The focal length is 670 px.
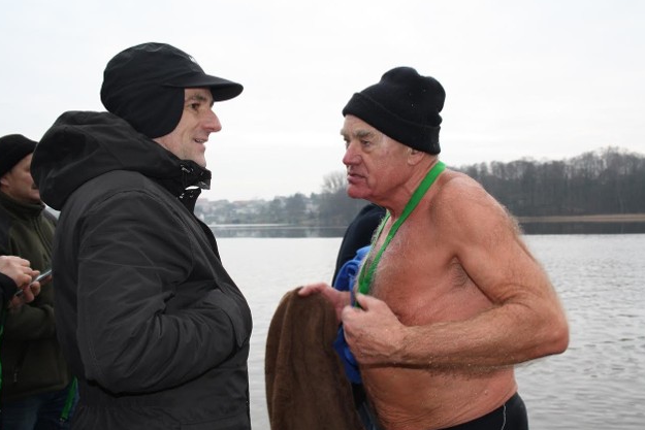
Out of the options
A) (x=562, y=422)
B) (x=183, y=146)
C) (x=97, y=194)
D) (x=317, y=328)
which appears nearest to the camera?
(x=97, y=194)

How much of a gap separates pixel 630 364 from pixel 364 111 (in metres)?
12.1

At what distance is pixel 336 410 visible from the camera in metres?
3.33

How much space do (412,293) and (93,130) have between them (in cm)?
144

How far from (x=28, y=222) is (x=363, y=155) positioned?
2568 mm

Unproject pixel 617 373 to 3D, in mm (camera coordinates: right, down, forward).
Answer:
(5482, 2952, 12459)

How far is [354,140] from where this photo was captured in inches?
122

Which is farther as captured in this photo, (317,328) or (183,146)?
(317,328)

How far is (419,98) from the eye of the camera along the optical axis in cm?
299

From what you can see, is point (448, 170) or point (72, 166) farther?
point (448, 170)

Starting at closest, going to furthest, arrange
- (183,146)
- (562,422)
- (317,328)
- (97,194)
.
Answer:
1. (97,194)
2. (183,146)
3. (317,328)
4. (562,422)

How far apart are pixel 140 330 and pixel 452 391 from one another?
1.43 meters

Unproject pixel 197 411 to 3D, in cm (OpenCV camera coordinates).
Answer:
(-42, 66, 225)

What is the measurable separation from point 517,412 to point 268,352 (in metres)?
1.28

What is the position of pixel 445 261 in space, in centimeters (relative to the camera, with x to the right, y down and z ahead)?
(50, 19, 273)

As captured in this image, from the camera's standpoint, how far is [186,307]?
2311 mm

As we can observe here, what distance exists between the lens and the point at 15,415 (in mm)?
4114

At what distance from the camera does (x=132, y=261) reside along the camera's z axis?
204cm

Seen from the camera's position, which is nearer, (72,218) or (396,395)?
(72,218)

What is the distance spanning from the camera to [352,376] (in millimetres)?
3424

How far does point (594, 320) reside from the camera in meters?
17.9

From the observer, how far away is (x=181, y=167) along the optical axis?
250 centimetres

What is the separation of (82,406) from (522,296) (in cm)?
163
